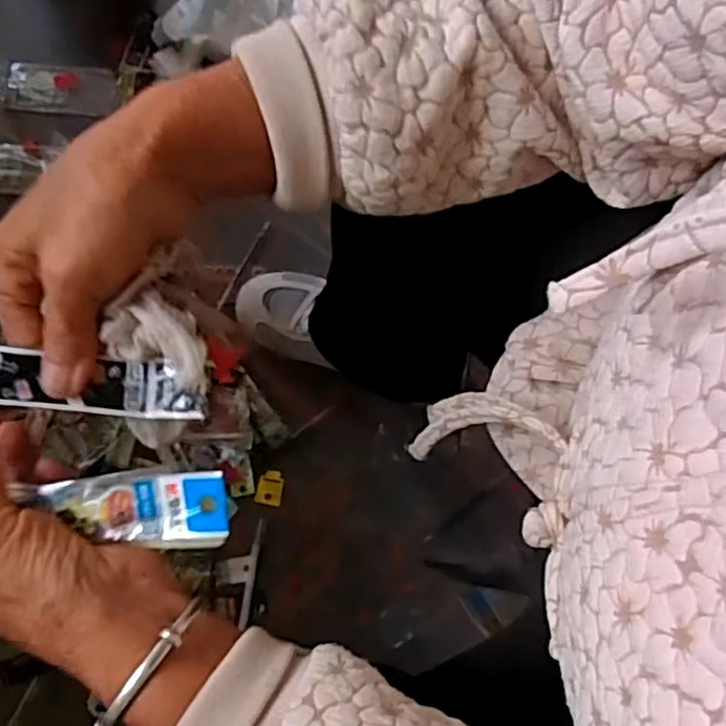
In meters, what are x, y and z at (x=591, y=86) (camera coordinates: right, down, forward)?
(0.084, -0.102, 0.278)

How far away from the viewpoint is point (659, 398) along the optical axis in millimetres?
218

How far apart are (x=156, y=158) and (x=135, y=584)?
165 millimetres

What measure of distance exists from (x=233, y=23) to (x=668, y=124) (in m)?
0.741

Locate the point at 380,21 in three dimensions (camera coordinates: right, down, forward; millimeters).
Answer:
(5, -124, 268)

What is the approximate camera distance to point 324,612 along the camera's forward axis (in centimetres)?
71.6

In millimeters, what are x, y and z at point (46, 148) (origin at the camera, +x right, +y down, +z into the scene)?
(-378, -253, 823)

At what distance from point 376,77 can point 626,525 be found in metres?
0.180

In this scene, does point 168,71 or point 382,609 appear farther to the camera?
point 168,71

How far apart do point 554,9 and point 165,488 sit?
23.8cm

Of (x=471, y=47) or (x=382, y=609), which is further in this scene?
(x=382, y=609)

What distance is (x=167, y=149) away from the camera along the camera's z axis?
270 mm

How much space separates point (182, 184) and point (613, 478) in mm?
197

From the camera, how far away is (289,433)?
0.753 meters

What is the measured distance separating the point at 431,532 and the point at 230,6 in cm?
68.3

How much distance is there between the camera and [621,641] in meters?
0.211

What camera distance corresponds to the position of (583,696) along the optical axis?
234mm

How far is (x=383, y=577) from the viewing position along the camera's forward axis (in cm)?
73.5

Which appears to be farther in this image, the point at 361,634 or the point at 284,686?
the point at 361,634

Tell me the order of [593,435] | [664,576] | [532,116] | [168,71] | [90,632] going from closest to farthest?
[664,576] → [90,632] → [593,435] → [532,116] → [168,71]

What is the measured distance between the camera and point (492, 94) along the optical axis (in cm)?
28.4

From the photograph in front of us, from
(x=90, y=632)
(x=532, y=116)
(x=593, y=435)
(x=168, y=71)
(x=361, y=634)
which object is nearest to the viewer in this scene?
(x=90, y=632)

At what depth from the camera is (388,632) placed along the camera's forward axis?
0.714 m
